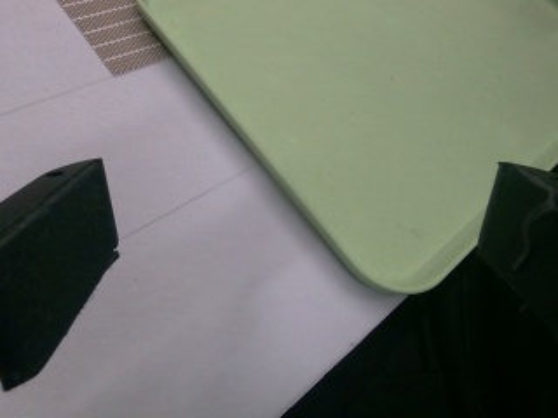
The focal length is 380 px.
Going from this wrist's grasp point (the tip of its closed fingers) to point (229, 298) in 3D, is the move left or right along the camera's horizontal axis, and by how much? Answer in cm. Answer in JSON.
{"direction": "left", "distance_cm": 2.6}

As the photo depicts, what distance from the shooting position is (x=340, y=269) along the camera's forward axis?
199mm

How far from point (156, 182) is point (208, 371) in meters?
0.096

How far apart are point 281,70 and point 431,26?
0.150 meters

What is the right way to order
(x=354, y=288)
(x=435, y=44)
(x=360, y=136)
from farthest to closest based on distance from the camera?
(x=435, y=44) > (x=360, y=136) > (x=354, y=288)

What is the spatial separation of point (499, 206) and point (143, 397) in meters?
0.144

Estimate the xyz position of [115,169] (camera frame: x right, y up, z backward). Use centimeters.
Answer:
(-8.3, 2.0, -19.1)

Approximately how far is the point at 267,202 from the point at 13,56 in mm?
163

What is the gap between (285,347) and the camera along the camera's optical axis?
0.568 ft

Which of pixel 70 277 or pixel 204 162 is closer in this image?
pixel 70 277

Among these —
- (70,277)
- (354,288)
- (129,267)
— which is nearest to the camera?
(70,277)

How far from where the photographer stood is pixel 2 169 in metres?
0.176

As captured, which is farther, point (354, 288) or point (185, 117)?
point (185, 117)

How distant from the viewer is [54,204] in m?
0.067

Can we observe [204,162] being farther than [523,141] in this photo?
No

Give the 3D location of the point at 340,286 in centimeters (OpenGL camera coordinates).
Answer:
(3.1, -4.0, -19.4)

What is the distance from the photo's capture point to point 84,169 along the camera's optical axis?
7.6cm

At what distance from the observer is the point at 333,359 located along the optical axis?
0.177 m

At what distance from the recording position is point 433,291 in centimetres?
20.5

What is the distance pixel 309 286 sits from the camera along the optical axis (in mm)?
190

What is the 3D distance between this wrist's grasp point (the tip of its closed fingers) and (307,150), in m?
0.120

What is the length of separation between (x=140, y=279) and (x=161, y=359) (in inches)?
1.43

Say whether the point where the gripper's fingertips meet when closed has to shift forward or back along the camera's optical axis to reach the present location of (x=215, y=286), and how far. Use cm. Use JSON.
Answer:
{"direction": "forward", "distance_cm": 7.0}

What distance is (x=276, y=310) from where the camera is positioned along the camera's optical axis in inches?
7.08

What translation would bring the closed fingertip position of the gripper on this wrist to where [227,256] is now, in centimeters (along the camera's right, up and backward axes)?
(-2.8, -2.8, -7.8)

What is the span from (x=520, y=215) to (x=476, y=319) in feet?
0.503

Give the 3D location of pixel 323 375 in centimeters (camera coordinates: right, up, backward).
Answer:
(2.0, -7.6, -17.2)
